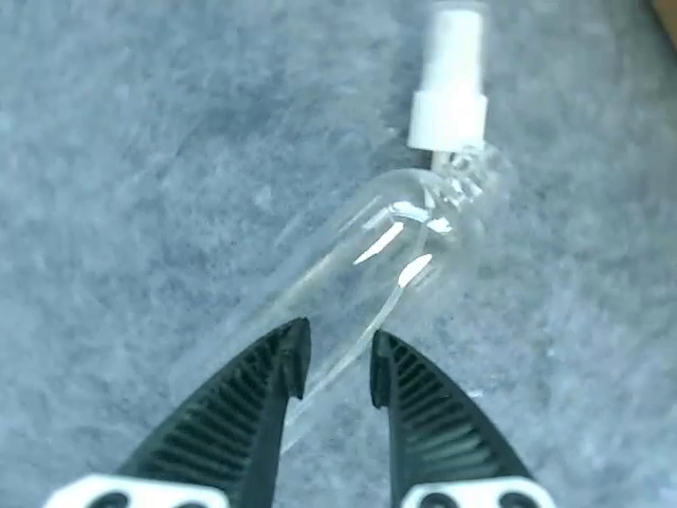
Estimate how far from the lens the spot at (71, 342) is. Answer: 147 millimeters.
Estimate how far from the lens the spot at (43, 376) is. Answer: 149 millimeters.
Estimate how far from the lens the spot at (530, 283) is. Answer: 133 millimeters.
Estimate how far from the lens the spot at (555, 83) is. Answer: 128 millimeters.
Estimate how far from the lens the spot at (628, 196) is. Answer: 128 millimeters.
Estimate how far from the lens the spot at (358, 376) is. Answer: 139 millimeters.
